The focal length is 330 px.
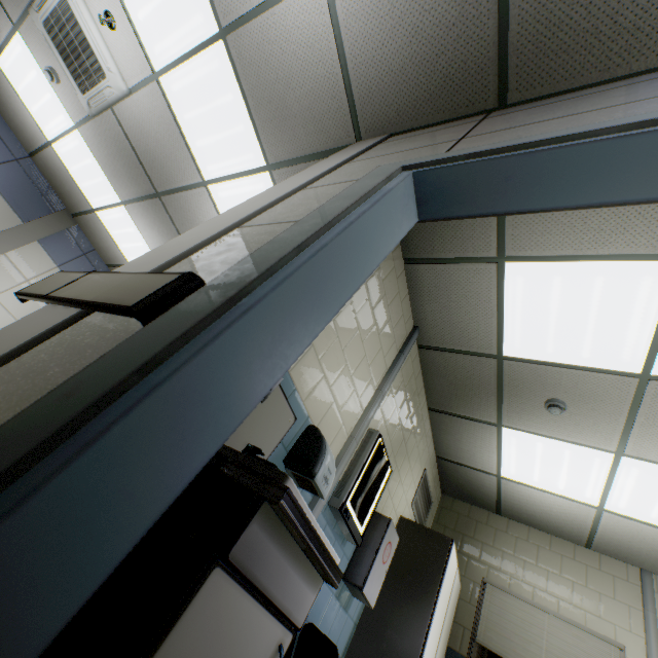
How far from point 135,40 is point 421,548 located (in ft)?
18.2

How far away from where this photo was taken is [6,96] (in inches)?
185

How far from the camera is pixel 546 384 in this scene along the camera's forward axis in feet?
9.87

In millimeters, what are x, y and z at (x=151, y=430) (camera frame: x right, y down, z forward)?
(-297, 170, 551)

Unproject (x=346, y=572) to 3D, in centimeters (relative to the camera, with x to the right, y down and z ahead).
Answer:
(15, 196, 266)

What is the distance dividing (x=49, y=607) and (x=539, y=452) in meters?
4.21

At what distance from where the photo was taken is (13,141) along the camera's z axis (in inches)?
207

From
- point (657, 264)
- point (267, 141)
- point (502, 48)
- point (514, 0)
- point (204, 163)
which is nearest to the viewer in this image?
point (514, 0)

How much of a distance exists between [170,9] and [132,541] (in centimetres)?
381

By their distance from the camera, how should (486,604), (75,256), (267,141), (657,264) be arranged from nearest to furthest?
(657,264), (267,141), (486,604), (75,256)

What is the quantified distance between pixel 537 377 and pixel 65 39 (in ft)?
19.0

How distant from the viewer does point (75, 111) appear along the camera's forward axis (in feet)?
13.5

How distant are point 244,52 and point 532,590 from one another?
633 centimetres

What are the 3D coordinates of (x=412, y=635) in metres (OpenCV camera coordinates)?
(0.70, 2.57, 2.76)

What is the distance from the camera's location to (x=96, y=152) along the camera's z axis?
4.42 metres

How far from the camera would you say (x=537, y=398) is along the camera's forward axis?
315cm

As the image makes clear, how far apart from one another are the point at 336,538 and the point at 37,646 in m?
2.41

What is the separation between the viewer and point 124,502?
0.53m

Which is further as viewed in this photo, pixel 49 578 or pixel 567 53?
pixel 567 53

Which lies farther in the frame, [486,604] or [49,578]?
[486,604]

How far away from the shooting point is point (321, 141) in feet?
8.93

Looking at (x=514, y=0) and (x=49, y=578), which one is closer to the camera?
(x=49, y=578)

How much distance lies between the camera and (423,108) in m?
2.22
